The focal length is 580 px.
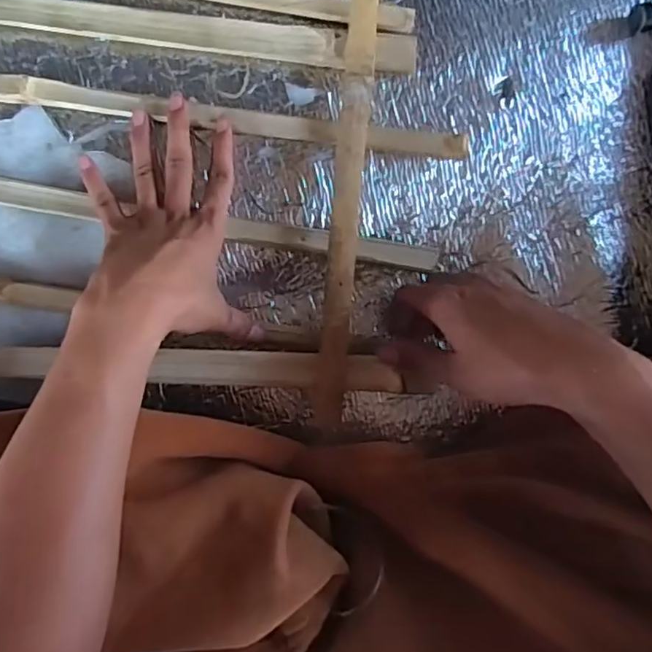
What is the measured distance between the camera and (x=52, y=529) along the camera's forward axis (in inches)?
11.39

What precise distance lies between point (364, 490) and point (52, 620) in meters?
0.191

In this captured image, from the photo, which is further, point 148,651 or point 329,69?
point 329,69

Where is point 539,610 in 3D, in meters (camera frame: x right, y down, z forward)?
(0.109, 0.148, 0.350)

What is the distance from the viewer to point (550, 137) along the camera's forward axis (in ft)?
1.487

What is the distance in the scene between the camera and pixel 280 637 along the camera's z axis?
350mm

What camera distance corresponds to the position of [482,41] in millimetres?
432

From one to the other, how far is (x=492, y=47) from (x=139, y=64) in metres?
0.269

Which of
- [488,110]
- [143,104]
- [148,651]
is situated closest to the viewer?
[148,651]

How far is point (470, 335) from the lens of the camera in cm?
36.8

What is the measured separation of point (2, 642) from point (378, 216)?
0.351m

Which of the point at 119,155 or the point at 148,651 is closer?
the point at 148,651

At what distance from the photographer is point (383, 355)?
42.2 centimetres

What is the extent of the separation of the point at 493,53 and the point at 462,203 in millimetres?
114

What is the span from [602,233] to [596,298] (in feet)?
0.166

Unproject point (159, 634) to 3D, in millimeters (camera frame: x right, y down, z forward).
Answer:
(-95, 167, 330)

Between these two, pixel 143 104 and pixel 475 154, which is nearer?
pixel 143 104

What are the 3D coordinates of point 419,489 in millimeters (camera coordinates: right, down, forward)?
(54, 99, 390)

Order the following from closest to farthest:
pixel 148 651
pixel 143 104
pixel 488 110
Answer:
1. pixel 148 651
2. pixel 143 104
3. pixel 488 110

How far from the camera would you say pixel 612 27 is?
1.456 feet

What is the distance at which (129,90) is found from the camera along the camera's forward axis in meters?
0.412

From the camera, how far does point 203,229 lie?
37.8 centimetres

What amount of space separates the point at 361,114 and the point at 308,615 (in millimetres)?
324
